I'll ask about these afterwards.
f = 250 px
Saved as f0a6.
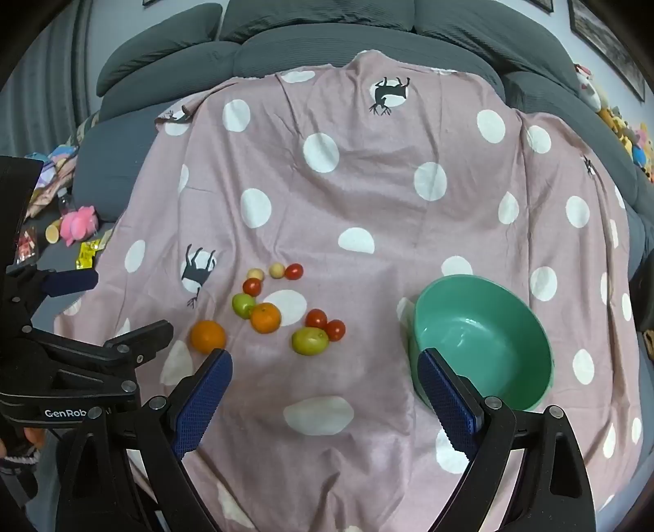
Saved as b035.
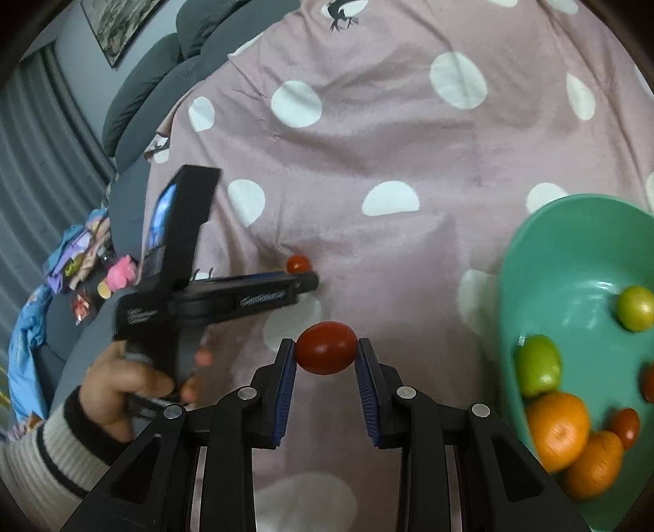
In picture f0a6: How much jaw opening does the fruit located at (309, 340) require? 0.047 m
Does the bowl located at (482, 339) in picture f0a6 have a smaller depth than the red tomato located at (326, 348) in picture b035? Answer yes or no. no
